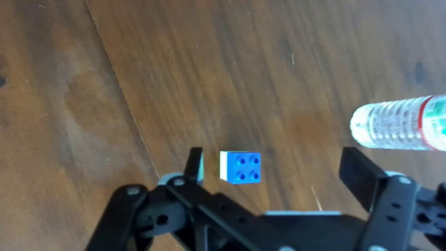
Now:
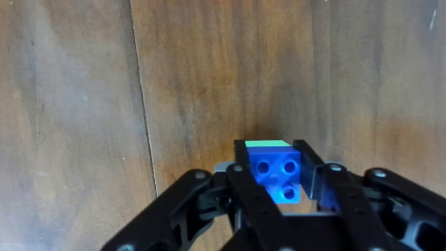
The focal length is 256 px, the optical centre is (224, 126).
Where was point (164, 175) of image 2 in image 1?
hidden
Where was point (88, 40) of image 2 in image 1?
[102, 123]
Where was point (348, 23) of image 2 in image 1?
[251, 72]
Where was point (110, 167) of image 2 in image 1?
hidden
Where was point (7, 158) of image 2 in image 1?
[63, 216]
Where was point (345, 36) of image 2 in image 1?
[251, 79]
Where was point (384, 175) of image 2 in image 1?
on the gripper
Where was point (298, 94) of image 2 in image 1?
[236, 118]
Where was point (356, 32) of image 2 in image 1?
[256, 76]
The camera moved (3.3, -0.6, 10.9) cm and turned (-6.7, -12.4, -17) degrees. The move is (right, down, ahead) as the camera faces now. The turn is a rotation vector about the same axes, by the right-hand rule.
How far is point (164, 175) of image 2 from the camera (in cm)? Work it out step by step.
Match in image 1: hidden, so can't triangulate
Depth by eye ≈ 18.4 cm
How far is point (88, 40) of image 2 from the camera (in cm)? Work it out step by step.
Match in image 1: (102, 123)
Lens distortion: small
Corrected for the turn = (102, 123) rotated by (6.7, 12.4, 17) degrees = (173, 69)
Disparity in x = 173 - 88 = 85 px
Pixels from centre = 173 - 224 = -51 px
Depth = (focal length · move right - pixels from centre · move ahead) / disparity = (256 · 3.3 - (-51) · 10.9) / 85 = (844.8 - (-555.9)) / 85 = 1400.7 / 85 = 16.5 cm
